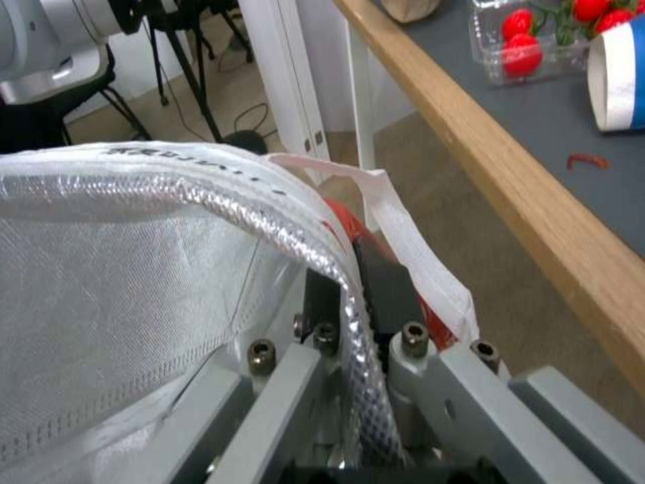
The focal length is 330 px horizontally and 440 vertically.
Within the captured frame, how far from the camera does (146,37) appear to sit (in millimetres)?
2370

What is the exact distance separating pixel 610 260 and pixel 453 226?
98.0 cm

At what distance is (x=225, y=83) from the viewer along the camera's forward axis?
2.264m

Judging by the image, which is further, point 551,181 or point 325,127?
point 325,127

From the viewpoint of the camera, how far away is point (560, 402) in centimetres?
7.2

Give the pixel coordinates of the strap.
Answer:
(411,236)

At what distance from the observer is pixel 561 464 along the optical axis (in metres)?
0.060

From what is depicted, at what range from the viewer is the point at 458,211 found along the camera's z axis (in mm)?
1159

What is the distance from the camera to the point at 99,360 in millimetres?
168

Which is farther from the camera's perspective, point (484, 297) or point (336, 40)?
point (336, 40)

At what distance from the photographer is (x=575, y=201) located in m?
0.221

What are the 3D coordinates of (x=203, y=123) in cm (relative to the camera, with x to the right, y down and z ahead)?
(-73.7, -54.6, 201.2)

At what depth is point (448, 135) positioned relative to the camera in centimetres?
30.5

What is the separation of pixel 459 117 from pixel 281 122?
1.289 metres

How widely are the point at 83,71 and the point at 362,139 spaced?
77.4 centimetres

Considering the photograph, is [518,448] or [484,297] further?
[484,297]

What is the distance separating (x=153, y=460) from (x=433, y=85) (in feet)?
1.158

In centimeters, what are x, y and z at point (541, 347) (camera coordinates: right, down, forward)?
(57.6, 20.8, 85.2)
